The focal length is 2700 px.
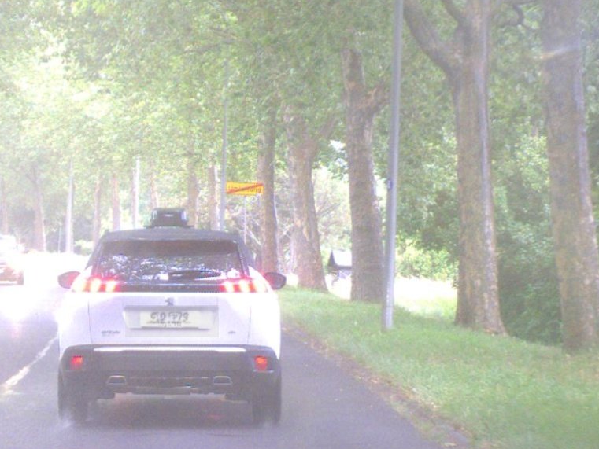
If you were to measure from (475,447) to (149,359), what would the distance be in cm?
292

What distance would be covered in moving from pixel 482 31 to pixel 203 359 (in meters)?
22.6

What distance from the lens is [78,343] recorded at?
2029cm

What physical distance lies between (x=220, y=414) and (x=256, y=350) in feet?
4.95

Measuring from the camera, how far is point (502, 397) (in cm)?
2223

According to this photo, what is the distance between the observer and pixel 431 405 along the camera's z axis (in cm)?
2269

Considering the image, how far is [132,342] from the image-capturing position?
2018 cm

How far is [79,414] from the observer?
2031 centimetres

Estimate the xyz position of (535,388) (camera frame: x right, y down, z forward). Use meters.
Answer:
(2.02, 1.40, 23.12)

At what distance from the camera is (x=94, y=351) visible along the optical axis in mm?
20222

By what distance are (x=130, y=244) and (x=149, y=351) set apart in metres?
0.84

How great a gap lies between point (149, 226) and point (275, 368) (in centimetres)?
152

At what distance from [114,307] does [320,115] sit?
172ft

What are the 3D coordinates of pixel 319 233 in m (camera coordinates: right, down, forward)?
(0.55, 0.26, 72.02)

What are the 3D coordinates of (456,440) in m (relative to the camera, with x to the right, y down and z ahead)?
(1.13, 1.54, 19.38)

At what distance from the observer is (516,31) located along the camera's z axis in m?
42.3

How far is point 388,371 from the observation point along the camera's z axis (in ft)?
92.6

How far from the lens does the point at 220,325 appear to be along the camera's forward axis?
20223 millimetres
